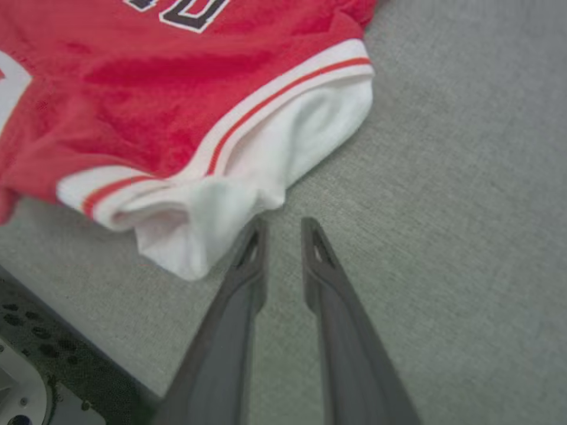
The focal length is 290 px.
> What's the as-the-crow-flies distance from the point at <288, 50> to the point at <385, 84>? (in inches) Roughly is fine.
2 in
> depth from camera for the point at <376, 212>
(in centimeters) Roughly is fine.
14 cm
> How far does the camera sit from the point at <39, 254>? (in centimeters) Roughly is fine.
14 cm
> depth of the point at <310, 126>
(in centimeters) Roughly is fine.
13 cm
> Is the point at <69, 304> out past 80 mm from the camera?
yes
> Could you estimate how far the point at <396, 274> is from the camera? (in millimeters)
137 mm
